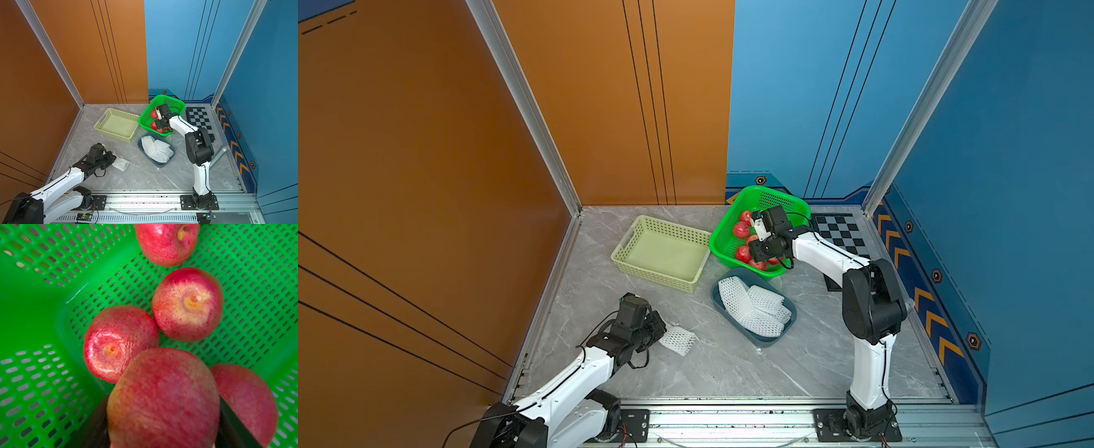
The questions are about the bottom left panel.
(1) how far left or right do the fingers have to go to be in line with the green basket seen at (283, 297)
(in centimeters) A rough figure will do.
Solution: Right 13 cm.
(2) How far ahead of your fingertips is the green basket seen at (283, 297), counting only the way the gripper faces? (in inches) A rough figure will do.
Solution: 4 in.
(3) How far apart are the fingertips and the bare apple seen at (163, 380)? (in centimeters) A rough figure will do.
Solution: 4 cm.
